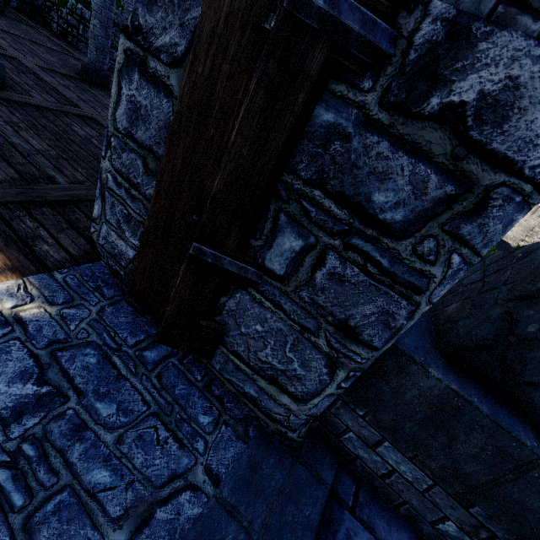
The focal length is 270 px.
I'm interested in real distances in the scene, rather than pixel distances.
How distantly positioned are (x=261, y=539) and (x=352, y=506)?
713 millimetres

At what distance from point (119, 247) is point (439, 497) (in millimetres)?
2876

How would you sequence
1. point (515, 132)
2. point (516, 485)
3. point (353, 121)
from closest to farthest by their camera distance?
point (515, 132) → point (353, 121) → point (516, 485)

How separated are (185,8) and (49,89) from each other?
21.0ft

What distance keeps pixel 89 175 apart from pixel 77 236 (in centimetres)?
150

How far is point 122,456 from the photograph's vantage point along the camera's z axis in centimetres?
145

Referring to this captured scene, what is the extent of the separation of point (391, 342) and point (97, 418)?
5.49ft

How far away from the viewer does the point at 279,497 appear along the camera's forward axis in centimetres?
162

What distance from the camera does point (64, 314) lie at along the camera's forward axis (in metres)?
1.92

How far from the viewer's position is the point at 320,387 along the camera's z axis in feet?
5.25

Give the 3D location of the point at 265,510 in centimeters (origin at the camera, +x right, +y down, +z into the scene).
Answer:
(-3, 137, 154)

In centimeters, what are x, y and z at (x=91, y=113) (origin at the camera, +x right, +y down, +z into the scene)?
(-365, -320, 552)

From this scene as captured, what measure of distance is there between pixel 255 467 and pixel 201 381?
66 cm

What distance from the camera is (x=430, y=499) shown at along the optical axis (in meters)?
1.77

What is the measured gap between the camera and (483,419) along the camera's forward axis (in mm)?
1490

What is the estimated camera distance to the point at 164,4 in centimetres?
146

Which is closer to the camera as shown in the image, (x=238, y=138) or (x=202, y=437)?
(x=238, y=138)

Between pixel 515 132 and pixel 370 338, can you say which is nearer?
pixel 515 132

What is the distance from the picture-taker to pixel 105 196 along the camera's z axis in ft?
6.96

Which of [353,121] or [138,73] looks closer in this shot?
[353,121]

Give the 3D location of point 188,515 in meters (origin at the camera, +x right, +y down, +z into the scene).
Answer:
(-0.42, 1.25, 1.38)

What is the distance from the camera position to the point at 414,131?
41.8 inches

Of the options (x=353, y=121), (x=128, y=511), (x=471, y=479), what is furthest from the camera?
(x=471, y=479)
